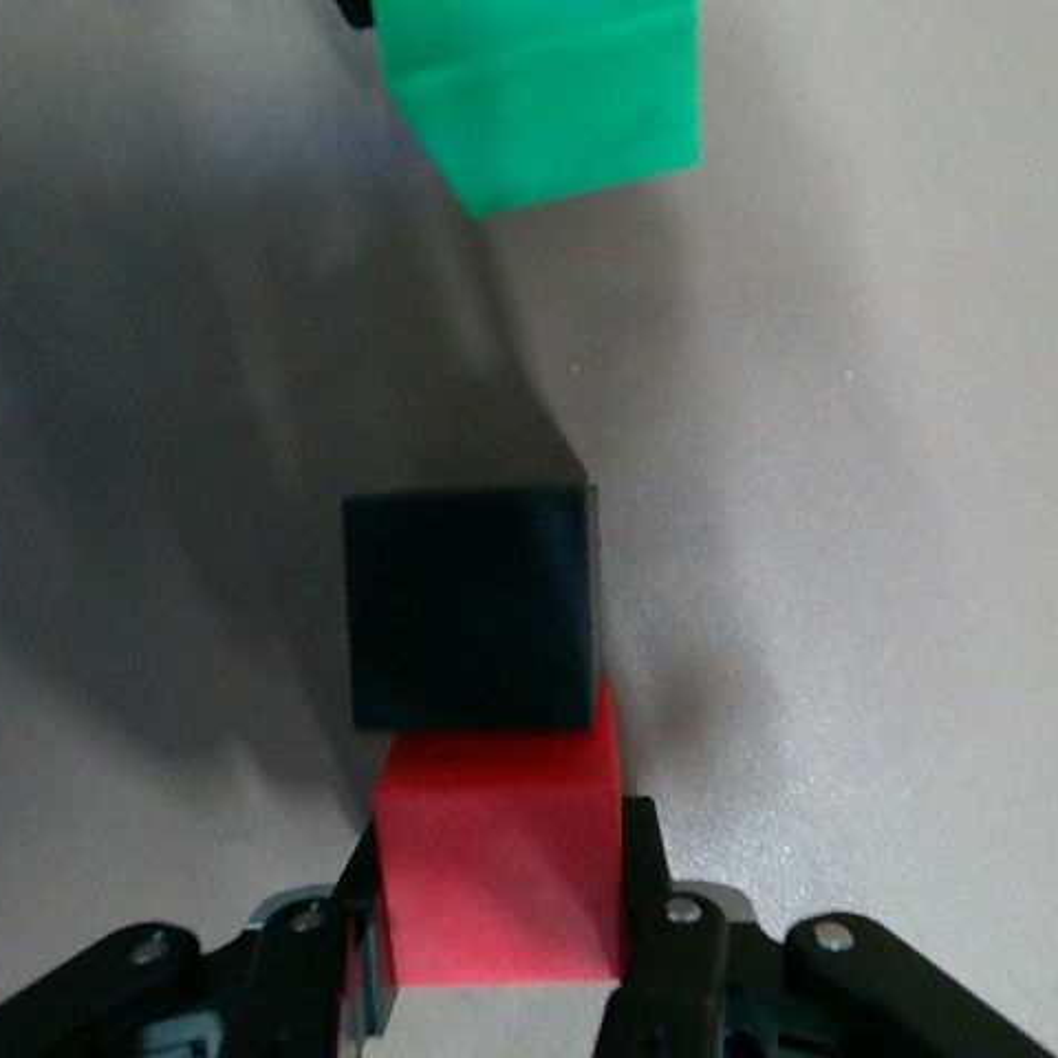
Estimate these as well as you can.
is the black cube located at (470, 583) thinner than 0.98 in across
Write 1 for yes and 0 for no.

0

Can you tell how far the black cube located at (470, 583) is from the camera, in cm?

12.4 cm

